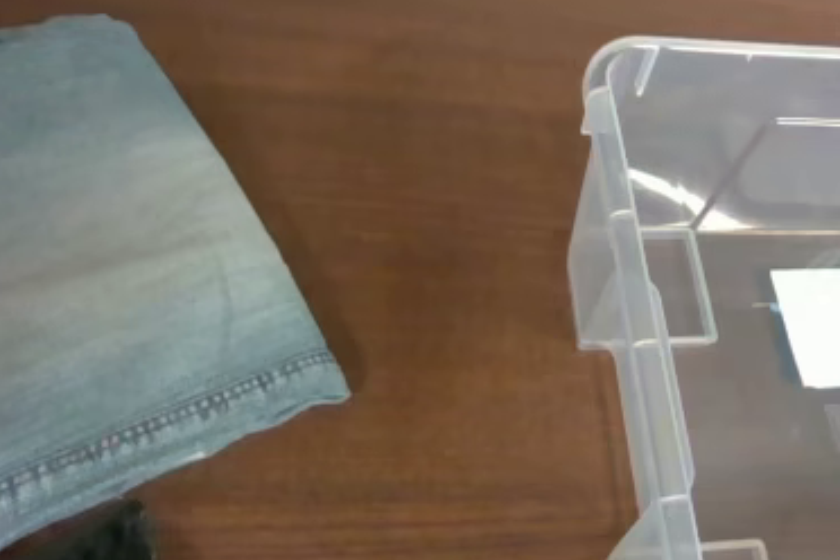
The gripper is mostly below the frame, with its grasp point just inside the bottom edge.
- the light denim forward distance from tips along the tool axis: 19.7cm
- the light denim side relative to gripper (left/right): left
